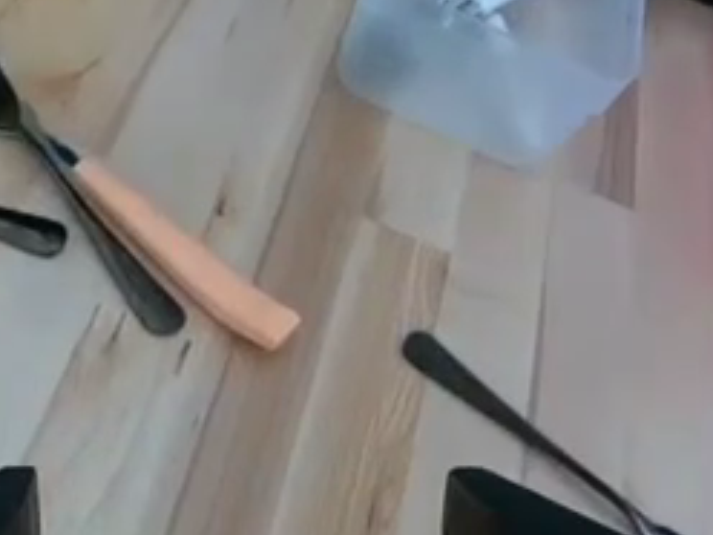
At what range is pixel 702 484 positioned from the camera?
1.337 ft

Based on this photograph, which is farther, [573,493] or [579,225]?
[579,225]

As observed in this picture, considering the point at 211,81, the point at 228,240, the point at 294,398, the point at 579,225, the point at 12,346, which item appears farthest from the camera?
the point at 579,225

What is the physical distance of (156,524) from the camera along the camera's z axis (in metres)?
0.300

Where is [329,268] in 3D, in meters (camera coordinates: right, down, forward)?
(-0.013, 0.001, 0.398)

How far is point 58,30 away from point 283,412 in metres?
0.211

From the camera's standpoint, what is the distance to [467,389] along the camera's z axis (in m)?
0.387

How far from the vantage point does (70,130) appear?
387 mm

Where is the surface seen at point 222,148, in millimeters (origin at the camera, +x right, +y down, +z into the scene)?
(-60, -53, 416)

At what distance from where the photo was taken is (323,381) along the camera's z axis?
363mm

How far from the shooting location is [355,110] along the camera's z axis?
1.529 feet

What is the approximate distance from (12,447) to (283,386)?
10.5 centimetres

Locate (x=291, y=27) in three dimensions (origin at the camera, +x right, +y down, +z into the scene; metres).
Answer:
(-0.035, -0.121, 0.486)

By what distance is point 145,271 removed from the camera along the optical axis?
0.358m

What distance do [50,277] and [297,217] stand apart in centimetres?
11.5

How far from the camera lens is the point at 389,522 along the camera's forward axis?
1.107ft

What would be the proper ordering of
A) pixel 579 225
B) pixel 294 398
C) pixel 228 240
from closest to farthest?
pixel 294 398, pixel 228 240, pixel 579 225

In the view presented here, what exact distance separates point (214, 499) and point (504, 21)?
33.2cm

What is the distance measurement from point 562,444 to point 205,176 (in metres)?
0.183

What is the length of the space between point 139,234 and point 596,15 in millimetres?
290

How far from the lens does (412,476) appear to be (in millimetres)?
353

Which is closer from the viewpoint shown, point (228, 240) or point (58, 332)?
point (58, 332)

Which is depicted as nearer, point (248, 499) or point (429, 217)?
point (248, 499)
